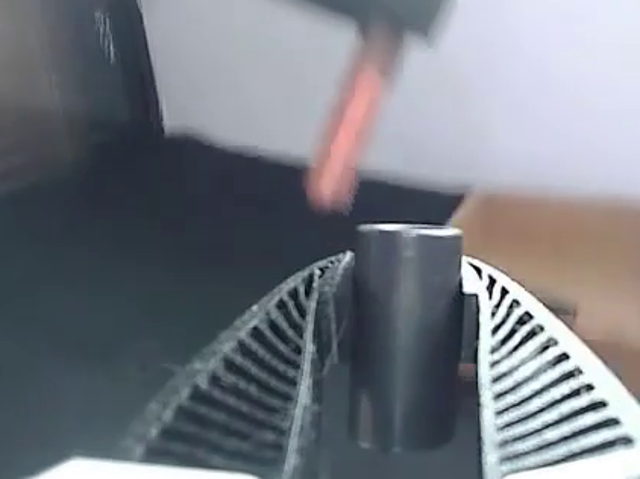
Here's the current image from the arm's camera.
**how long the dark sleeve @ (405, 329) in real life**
Roughly 1.5 inches.

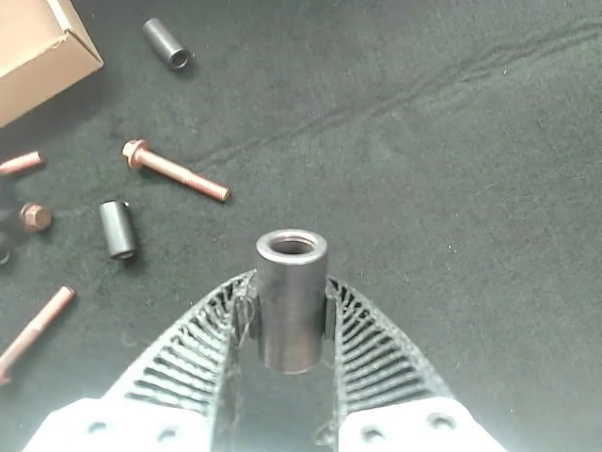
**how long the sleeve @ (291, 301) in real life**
Roughly 1.7 inches.

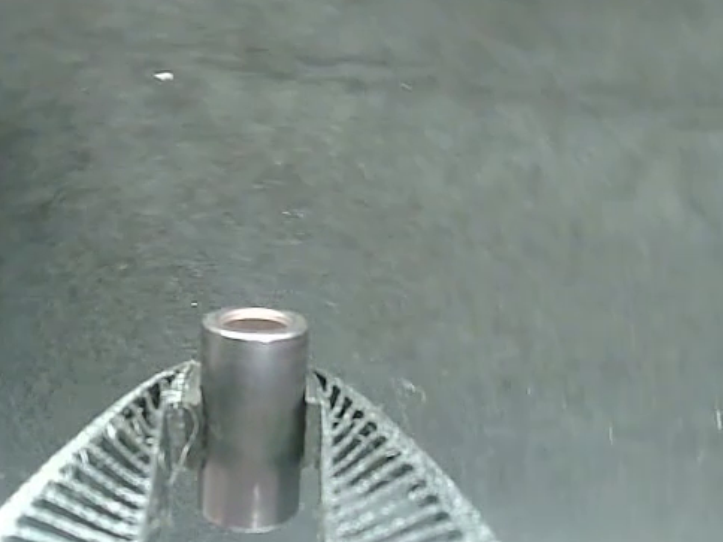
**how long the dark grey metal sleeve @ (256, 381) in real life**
Roughly 1.5 inches.

